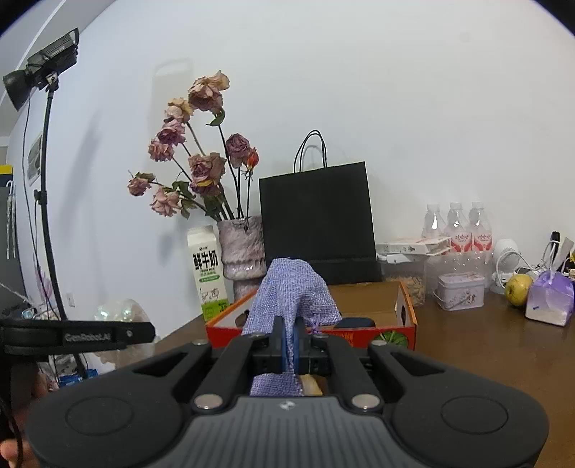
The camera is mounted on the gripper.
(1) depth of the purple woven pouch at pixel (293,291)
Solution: Approximately 14.4 cm.
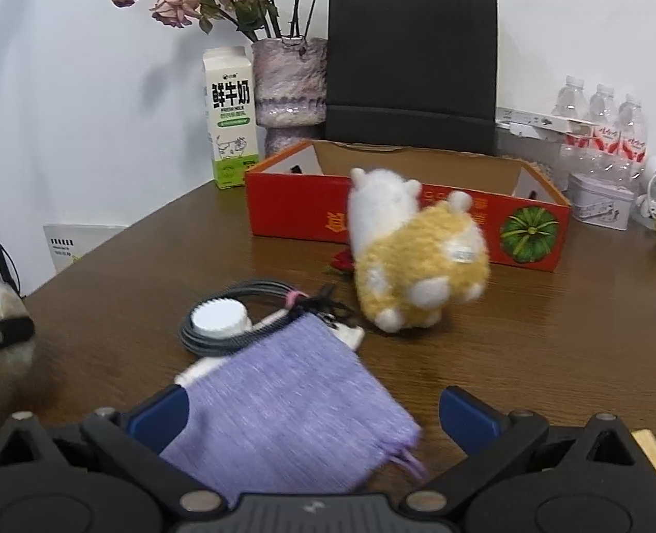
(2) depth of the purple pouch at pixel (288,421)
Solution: Approximately 16.2 cm.
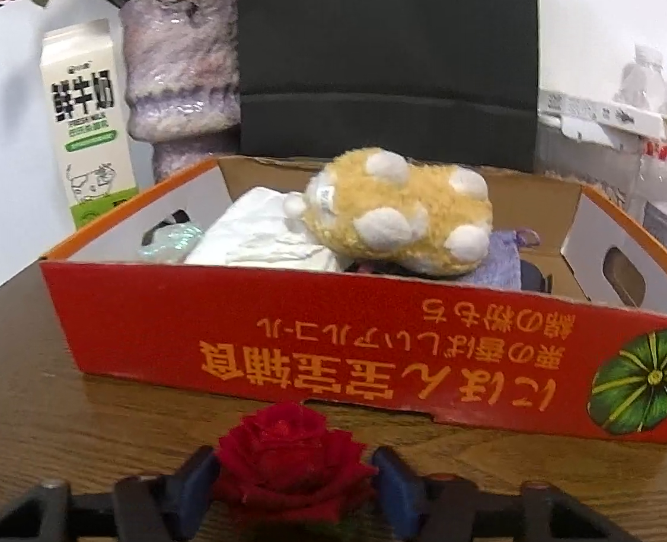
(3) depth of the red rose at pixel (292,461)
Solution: Approximately 11.9 cm.
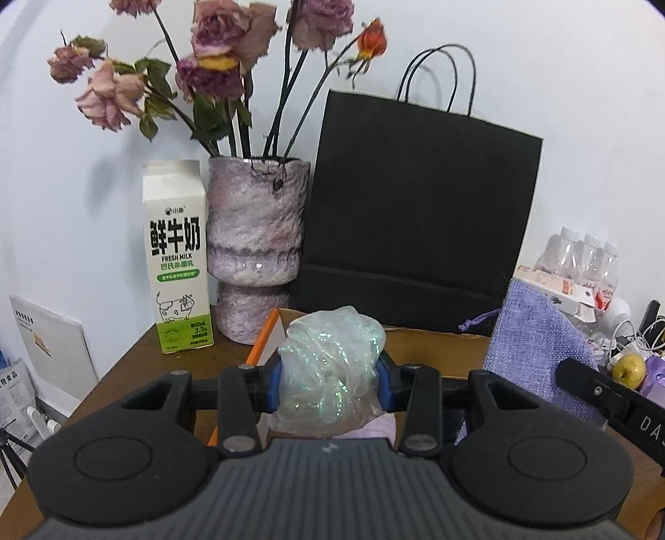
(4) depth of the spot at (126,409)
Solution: Approximately 6.7 cm.
